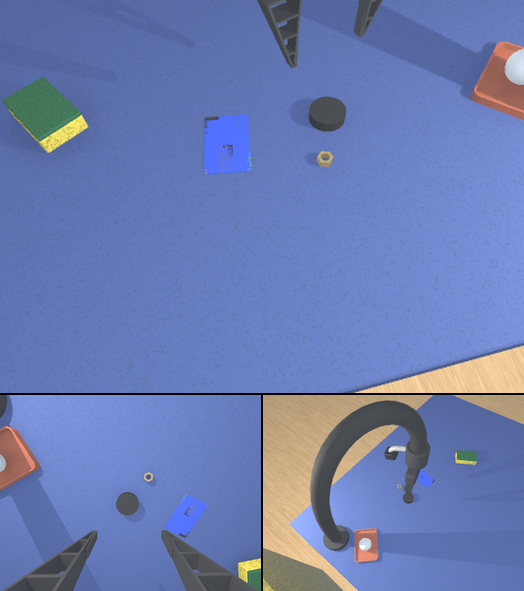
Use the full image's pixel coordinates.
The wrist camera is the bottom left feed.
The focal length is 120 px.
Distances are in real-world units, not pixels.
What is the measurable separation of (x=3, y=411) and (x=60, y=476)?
139mm

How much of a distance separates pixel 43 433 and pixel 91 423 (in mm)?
89

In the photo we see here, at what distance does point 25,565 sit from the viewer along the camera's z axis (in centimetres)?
26.7

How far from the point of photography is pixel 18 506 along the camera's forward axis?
23.6cm

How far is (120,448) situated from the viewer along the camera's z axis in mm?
214

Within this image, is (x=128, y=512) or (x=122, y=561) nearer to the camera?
(x=128, y=512)

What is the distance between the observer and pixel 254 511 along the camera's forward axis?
24.2cm

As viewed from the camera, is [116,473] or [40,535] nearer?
[116,473]

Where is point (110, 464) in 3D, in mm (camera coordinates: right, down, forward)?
(-39, -53, 220)

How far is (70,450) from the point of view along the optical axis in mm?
214

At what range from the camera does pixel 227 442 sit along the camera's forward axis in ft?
0.699

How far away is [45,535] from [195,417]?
37.9 cm

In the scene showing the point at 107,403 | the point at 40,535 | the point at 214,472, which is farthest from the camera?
the point at 40,535

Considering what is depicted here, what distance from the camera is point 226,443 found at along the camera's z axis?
0.700 ft

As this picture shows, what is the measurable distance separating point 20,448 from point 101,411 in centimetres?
16.3

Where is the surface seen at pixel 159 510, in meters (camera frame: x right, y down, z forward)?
(0.061, 0.037, 0.240)

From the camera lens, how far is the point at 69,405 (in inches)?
7.83
